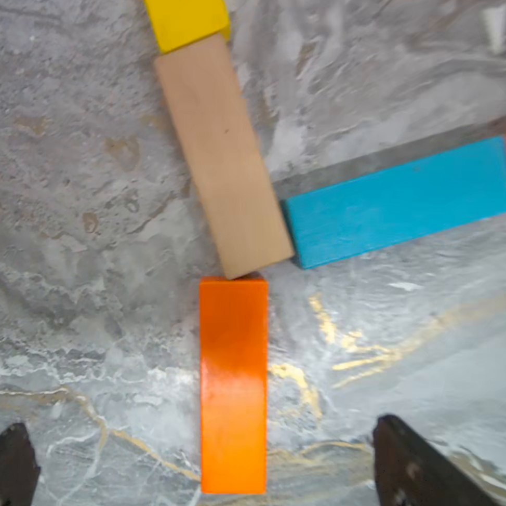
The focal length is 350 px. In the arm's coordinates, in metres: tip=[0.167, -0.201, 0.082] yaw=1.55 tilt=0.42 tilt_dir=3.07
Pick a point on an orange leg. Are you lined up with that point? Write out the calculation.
Orange leg: at (234, 385)
Spot straight below the gripper: (201, 357)
Error right in the image ≈ 0.014 m
Error up in the image ≈ -0.012 m
Image right, in the arm's axes = (cos(yaw), sin(yaw)) = (cos(1.55), sin(1.55)) = (0.021, 1.000)
Image up, in the arm's axes = (-sin(yaw), cos(yaw)) = (-1.000, 0.021)
Move = error right * image right + error up * image up = 0.014 * (0.021, 1.000) + (-0.012) * (-1.000, 0.021) = (0.012, 0.014) m
New position = tip + move = (0.167, -0.201) + (0.012, 0.014) = (0.179, -0.187) m
Distance to move = sqrt(0.012^2 + 0.014^2) = 0.018 m
Lined up (within 0.02 m)? 0.018 < 0.02, so yes
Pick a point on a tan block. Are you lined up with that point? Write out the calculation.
Tan block: at (221, 154)
Spot straight below the gripper: (201, 357)
Error right in the image ≈ 0.008 m
Error up in the image ≈ 0.077 m
Image right, in the arm's axes = (cos(yaw), sin(yaw)) = (cos(1.55), sin(1.55)) = (0.021, 1.000)
Image up, in the arm's axes = (-sin(yaw), cos(yaw)) = (-1.000, 0.021)
Move = error right * image right + error up * image up = 0.008 * (0.021, 1.000) + 0.077 * (-1.000, 0.021) = (-0.077, 0.010) m
New position = tip + move = (0.167, -0.201) + (-0.077, 0.010) = (0.090, -0.191) m
Distance to move = sqrt((-0.077)^2 + 0.010^2) = 0.078 m
Lined up (within 0.02 m)? 0.078 >= 0.02, so no
